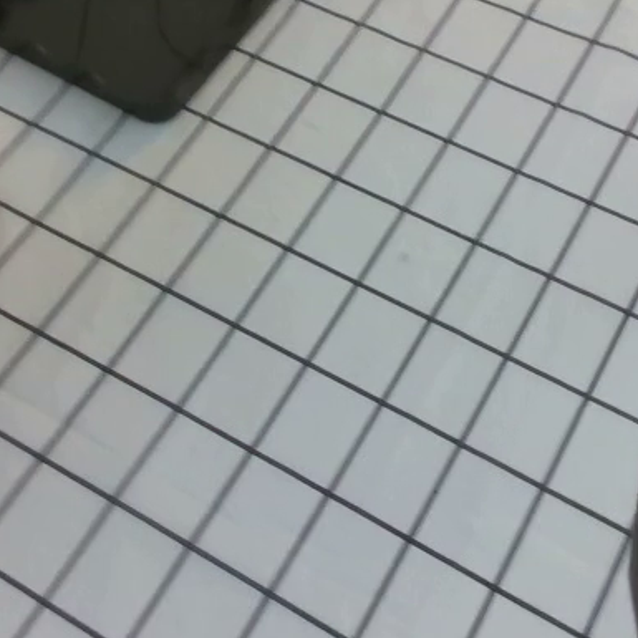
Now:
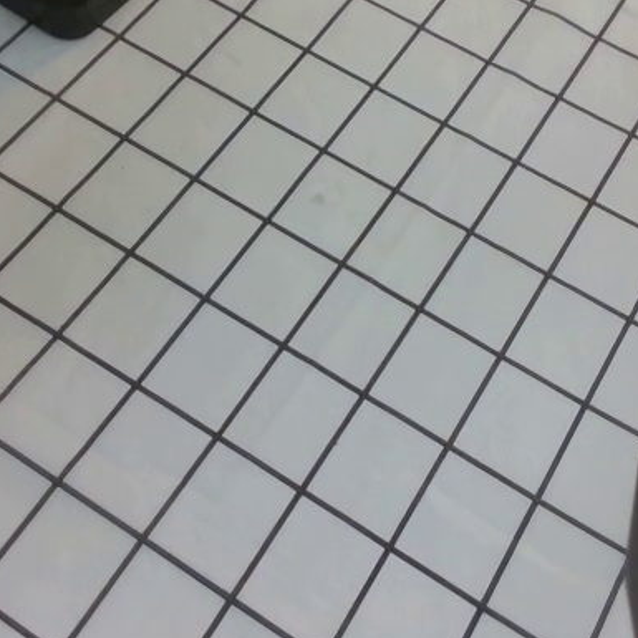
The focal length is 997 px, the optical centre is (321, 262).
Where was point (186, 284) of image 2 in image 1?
[288, 351]
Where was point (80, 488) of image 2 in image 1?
[210, 550]
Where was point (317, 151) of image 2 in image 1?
[399, 211]
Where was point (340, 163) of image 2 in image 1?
[421, 220]
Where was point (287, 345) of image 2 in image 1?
[385, 402]
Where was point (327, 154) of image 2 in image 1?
[408, 213]
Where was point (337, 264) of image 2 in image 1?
[426, 319]
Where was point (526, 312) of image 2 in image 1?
[609, 352]
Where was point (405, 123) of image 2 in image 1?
[480, 174]
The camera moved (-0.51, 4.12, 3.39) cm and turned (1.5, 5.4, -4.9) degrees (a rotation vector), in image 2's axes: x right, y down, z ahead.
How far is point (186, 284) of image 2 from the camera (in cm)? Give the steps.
In image 1: (288, 351)
Lens distortion: small
Without the rotation = (288, 351) rotated by (-1.5, -5.4, 4.9) degrees = (185, 371)
Parallax in y = 371 - 284 = 87 px
Pixels from centre = 371 - 262 = 109 px
Depth = (focal length × move down - pixels from centre × move ahead) / parallax = (997 × 4.12 - 109 × 3.39) / 87 = (4107.64 - 369.51) / 87 = 3738.13 / 87 = 43.0 cm
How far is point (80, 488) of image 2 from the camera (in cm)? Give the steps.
In image 1: (210, 550)
Lens distortion: small
Without the rotation = (210, 550) rotated by (-1.5, -5.4, 4.9) degrees = (86, 569)
Parallax in y = 569 - 488 = 81 px
Pixels from centre = 569 - 262 = 307 px
Depth = (focal length × move down - pixels from centre × move ahead) / parallax = (997 × 4.12 - 307 × 3.39) / 81 = (4107.64 - 1040.73) / 81 = 3066.91 / 81 = 37.9 cm
